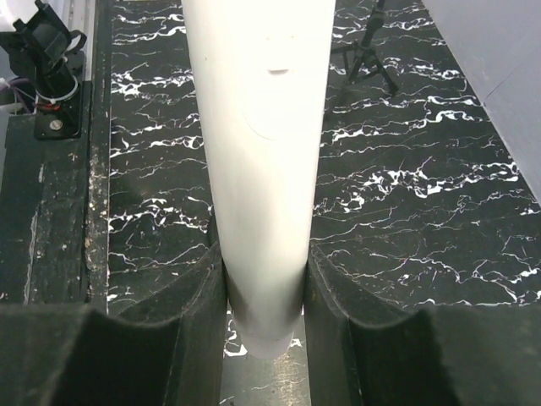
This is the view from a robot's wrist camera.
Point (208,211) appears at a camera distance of 50.5 cm.
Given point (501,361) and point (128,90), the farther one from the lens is point (128,90).
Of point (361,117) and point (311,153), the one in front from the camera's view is point (311,153).
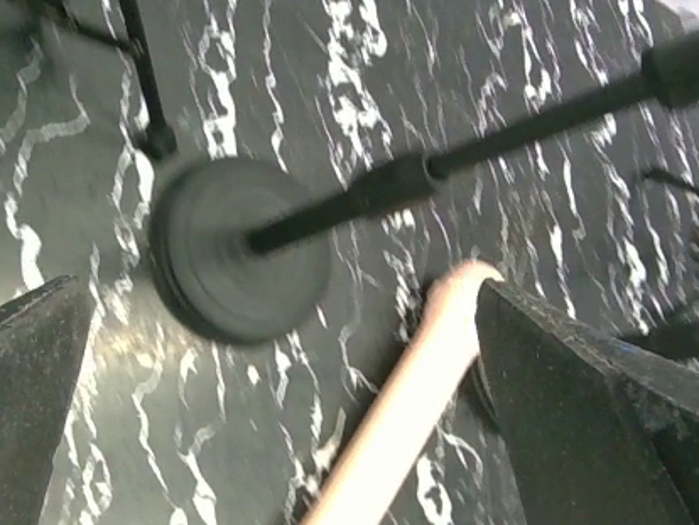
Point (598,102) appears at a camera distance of 21.0 cm.
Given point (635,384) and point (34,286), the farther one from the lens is point (34,286).
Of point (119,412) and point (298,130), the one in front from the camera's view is point (119,412).
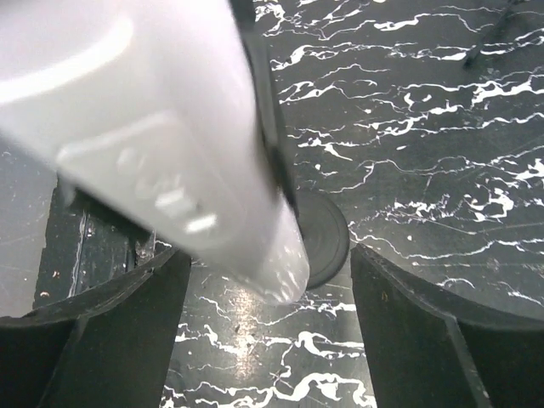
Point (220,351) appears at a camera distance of 35.1 cm.
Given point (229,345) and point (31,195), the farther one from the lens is point (31,195).
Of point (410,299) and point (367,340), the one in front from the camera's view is point (410,299).
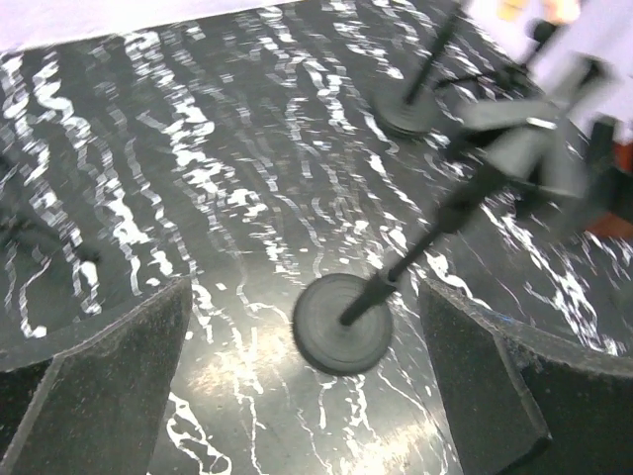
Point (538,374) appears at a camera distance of 7.4 cm.
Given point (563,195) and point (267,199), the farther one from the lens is point (267,199).
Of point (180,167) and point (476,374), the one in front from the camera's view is point (476,374).
